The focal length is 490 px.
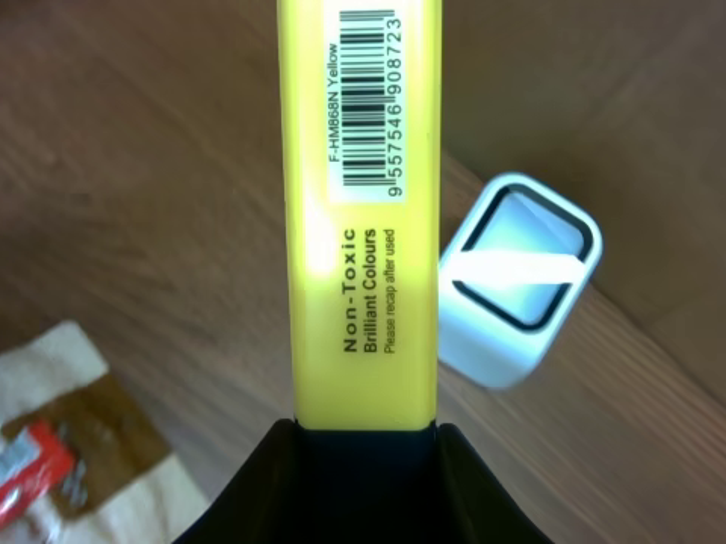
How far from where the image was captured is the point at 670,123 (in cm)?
28.3

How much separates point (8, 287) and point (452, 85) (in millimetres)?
356

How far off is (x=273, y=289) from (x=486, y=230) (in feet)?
0.513

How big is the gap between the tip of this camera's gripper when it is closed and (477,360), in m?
0.226

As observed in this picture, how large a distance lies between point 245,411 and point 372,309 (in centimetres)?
26.8

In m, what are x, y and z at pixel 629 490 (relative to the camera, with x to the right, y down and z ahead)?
(0.184, 0.151, 0.332)

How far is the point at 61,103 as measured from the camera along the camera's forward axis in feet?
1.313

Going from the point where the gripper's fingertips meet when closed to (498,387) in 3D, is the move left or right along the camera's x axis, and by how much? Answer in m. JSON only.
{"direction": "right", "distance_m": 0.086}

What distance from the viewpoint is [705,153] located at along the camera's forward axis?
0.278 meters

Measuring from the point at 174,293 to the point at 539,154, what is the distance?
0.940 feet

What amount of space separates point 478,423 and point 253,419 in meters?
0.152

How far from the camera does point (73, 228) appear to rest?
0.357 metres

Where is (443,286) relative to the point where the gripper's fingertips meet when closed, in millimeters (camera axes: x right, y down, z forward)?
(48, -26, 206)

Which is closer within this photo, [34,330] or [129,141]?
[34,330]

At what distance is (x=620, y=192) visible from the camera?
337mm

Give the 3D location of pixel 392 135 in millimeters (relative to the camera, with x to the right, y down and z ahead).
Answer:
(5, -21, 75)

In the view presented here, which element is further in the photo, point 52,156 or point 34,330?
point 52,156

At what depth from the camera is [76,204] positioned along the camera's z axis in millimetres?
365

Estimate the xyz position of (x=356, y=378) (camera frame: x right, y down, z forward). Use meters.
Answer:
(-0.001, 0.017, 0.081)

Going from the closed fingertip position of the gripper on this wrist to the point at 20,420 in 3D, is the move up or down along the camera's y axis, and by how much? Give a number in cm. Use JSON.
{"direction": "down", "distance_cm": 5.1}

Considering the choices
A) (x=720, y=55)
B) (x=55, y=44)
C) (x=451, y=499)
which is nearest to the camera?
(x=451, y=499)

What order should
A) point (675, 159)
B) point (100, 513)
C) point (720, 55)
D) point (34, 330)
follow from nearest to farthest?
1. point (720, 55)
2. point (100, 513)
3. point (675, 159)
4. point (34, 330)

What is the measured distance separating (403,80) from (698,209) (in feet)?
1.010

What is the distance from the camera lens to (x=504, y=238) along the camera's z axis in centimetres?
30.7

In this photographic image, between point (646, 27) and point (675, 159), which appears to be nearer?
point (646, 27)

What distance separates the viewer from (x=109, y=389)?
12.33 inches

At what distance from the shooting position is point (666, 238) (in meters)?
0.333
